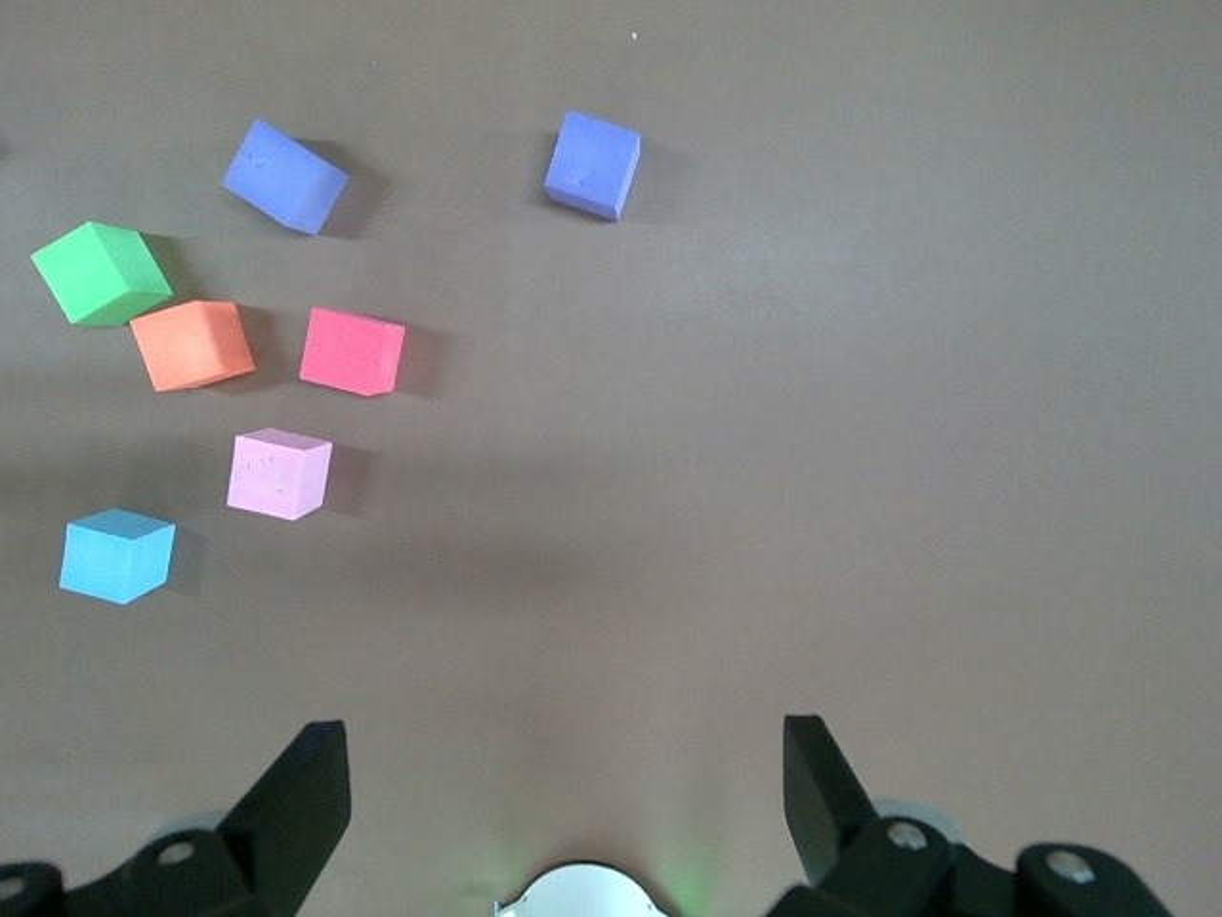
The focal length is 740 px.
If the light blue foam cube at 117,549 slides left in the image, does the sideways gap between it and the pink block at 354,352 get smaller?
No.

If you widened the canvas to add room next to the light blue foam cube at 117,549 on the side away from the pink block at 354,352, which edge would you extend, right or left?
Left.

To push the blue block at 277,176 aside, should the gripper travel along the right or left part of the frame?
Left.

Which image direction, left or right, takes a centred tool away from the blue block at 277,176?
Right.

